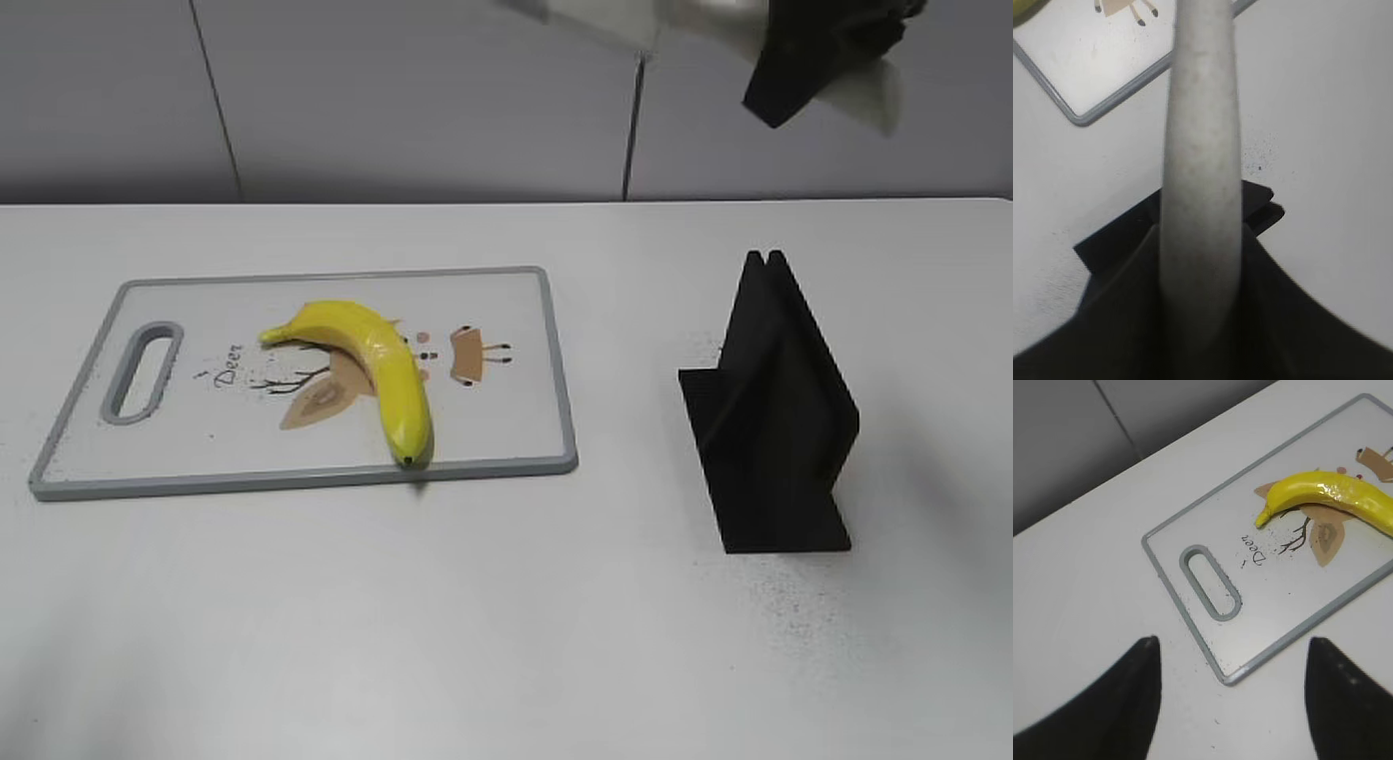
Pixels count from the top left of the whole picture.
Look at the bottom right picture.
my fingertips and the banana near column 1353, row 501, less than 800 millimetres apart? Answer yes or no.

yes

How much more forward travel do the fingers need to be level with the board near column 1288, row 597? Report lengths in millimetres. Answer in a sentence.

Counting only the direction the gripper points, the board near column 1288, row 597 is ahead of the jaw tips by 283 millimetres.

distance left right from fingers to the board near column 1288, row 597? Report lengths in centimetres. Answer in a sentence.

The left-right offset of the board near column 1288, row 597 with respect to the end effector is 6.3 centimetres right.

